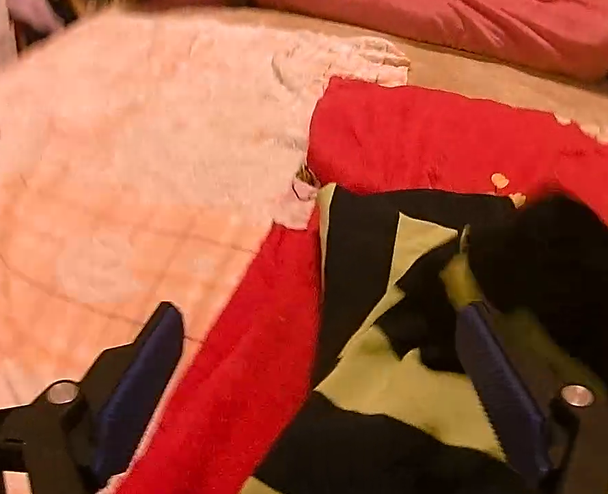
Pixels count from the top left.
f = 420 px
<question>Can you tell if the spot at [223, 25] is closer to the camera than the spot at [117, 197]? Answer in JSON.</question>
<answer>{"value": false}</answer>
<question>Tell me which of the spot at [114, 389] and the spot at [312, 216] is more distant from the lens. Answer in JSON.</question>
<answer>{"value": "spot at [312, 216]"}</answer>
<question>Out of the spot at [333, 358] and the spot at [55, 280], which is closer in? Answer in JSON.</question>
<answer>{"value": "spot at [333, 358]"}</answer>
<question>The spot at [114, 389] to the spot at [117, 197], how far (meters)? No need to be exact. Answer in JSON.</question>
<answer>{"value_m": 0.28}</answer>
